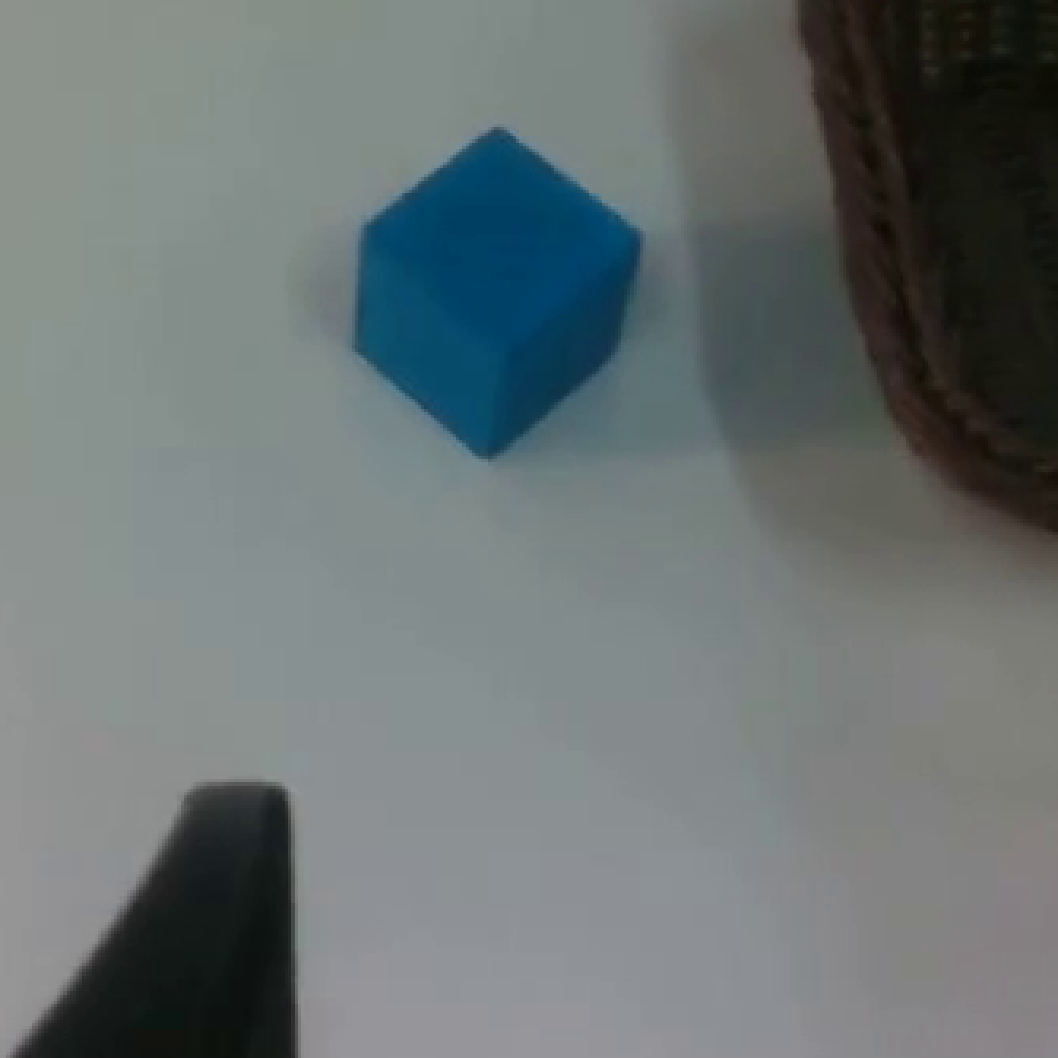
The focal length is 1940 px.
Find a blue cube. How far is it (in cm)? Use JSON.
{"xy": [495, 274], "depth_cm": 45.3}
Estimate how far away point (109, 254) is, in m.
0.515
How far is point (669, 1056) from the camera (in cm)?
40.2
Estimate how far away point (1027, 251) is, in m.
0.505
